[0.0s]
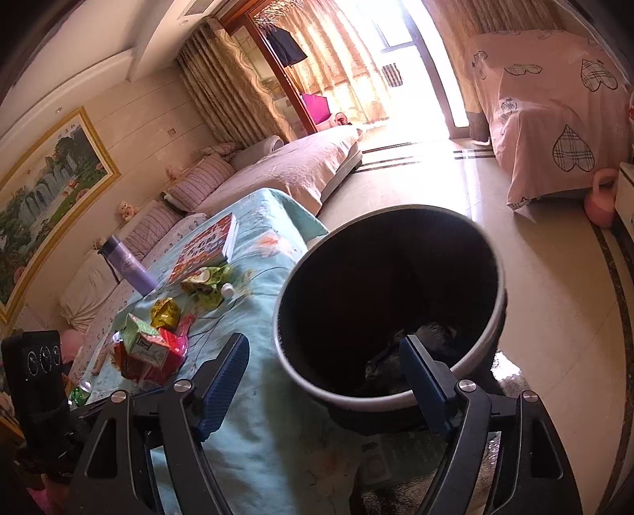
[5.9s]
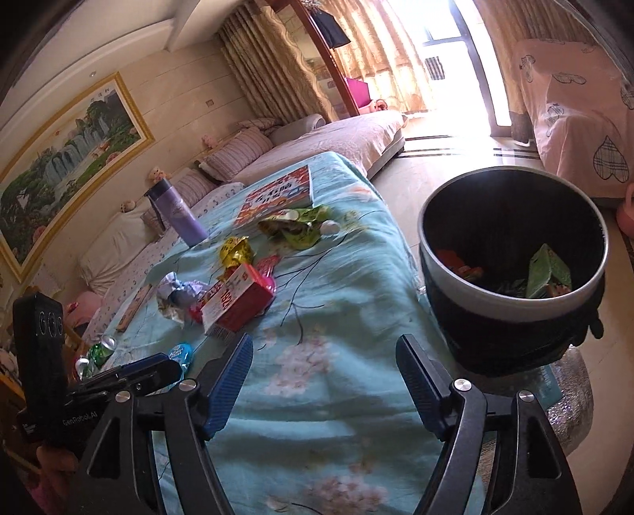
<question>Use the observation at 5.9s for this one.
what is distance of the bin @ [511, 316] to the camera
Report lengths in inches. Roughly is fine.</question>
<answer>5 inches.</answer>
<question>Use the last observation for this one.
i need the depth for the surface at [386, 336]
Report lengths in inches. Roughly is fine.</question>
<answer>7 inches.</answer>
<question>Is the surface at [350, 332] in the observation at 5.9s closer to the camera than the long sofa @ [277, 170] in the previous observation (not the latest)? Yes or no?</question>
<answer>Yes.</answer>
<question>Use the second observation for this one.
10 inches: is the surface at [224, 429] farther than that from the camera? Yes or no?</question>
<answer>No.</answer>
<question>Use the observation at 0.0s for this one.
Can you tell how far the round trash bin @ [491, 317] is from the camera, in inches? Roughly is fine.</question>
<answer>5 inches.</answer>
